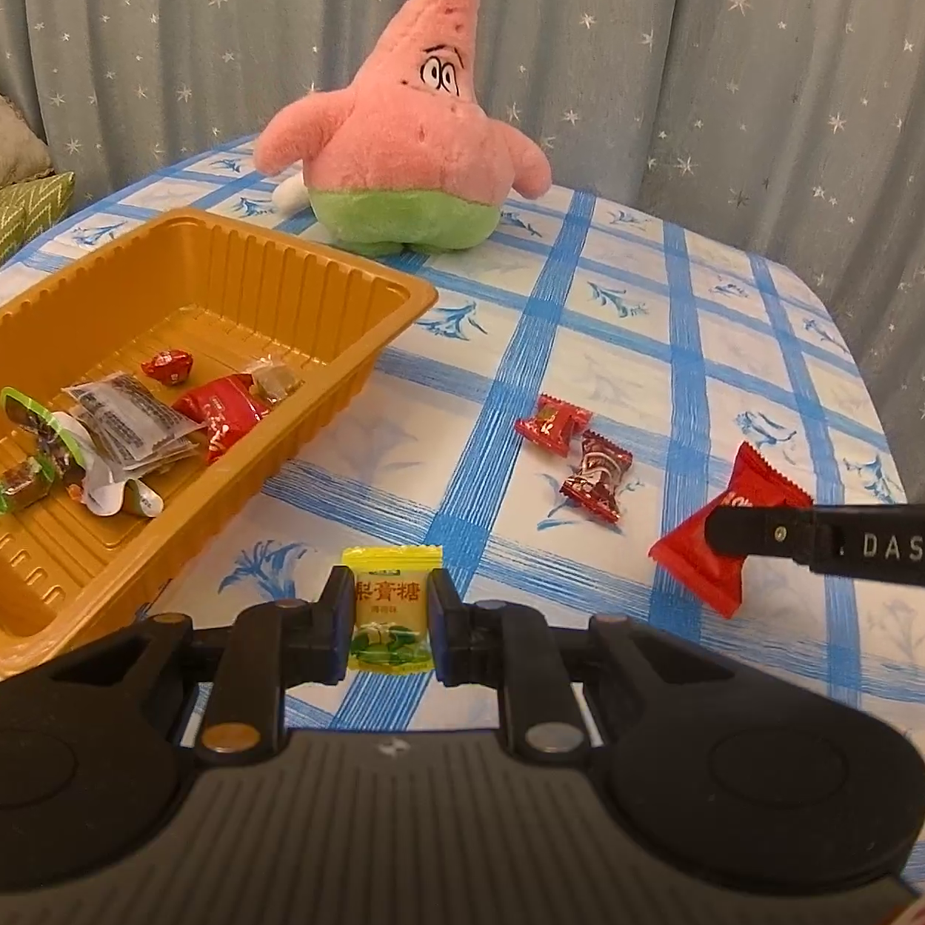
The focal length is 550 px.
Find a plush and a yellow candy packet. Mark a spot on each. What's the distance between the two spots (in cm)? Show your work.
Plush: pixel (401, 155), depth ~ 35.0 cm
Yellow candy packet: pixel (389, 640), depth ~ 14.0 cm
Difference in the image plane ~ 25.5 cm
Depth difference = 35.0 - 14.0 = 21.0 cm
Total distance = sqrt(difference in the image plane**2 + depth difference**2) = sqrt(25.5**2 + 21.0**2) = 33.0 cm
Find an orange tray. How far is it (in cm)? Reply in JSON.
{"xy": [35, 583], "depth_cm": 21.7}
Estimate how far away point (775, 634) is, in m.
0.222
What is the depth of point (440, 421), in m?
0.310
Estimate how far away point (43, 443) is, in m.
0.245
